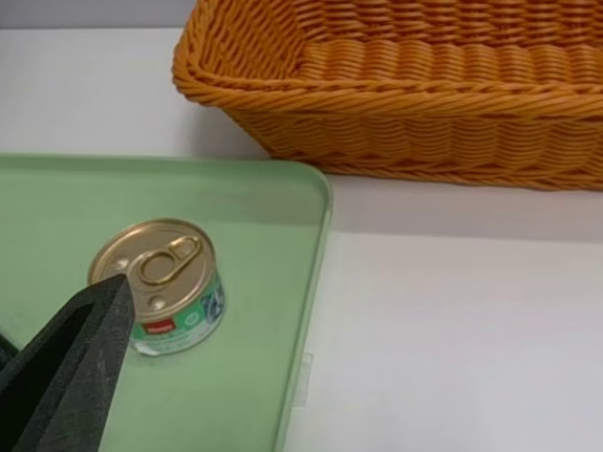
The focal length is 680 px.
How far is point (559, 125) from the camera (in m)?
0.336
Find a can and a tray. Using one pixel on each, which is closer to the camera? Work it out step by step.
Can: at (160, 251), depth ≈ 35.3 cm
Tray: at (12, 217), depth ≈ 43.1 cm
Depths: 35.3 < 43.1
Closer to the camera: can
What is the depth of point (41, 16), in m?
0.554
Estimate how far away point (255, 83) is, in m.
0.341
